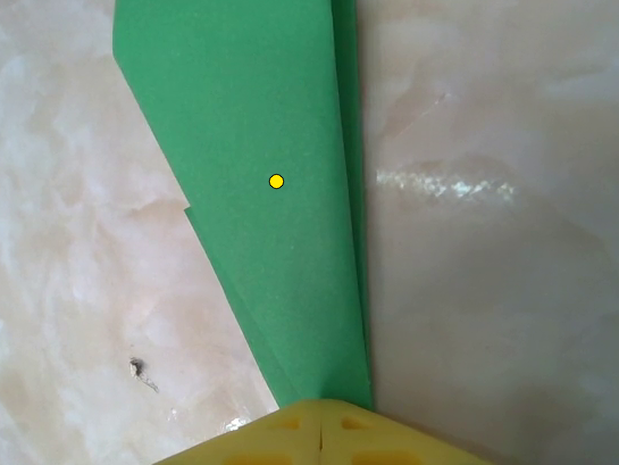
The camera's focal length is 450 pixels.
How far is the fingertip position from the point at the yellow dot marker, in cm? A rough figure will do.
5 centimetres.
